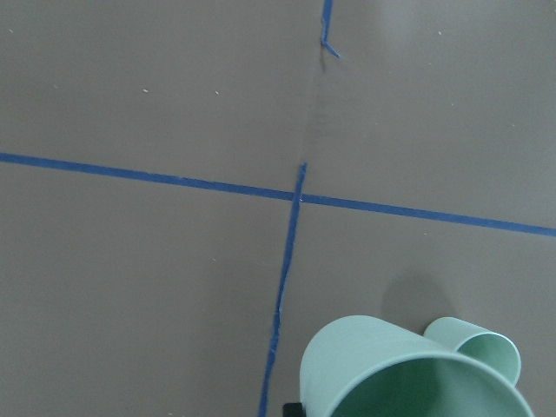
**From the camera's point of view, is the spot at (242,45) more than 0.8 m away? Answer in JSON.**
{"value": false}

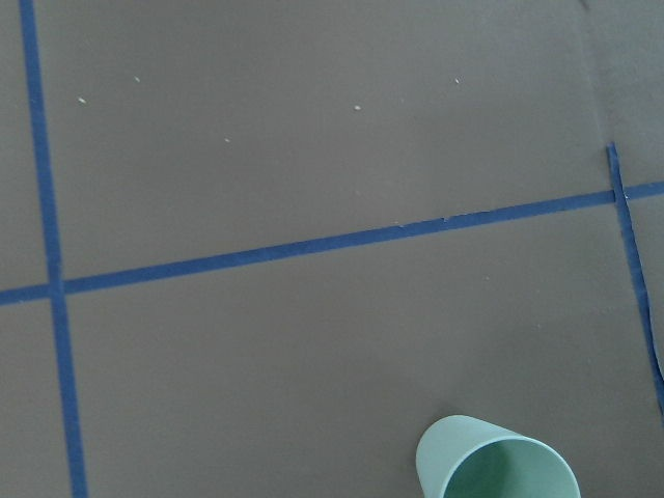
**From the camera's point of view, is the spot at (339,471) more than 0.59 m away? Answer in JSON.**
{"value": false}

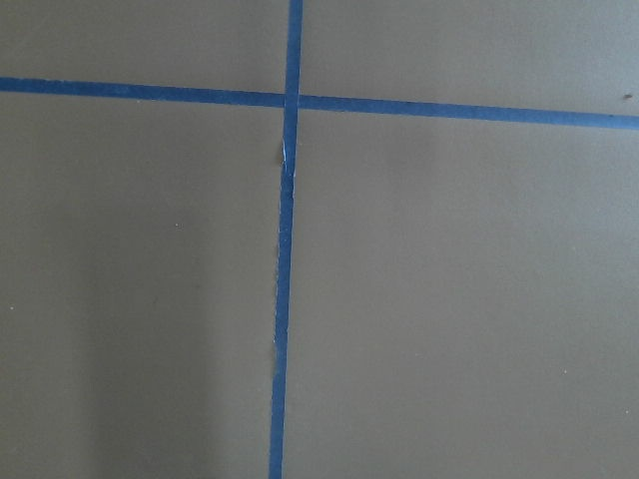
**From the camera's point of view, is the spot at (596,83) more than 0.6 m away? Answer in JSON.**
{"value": false}

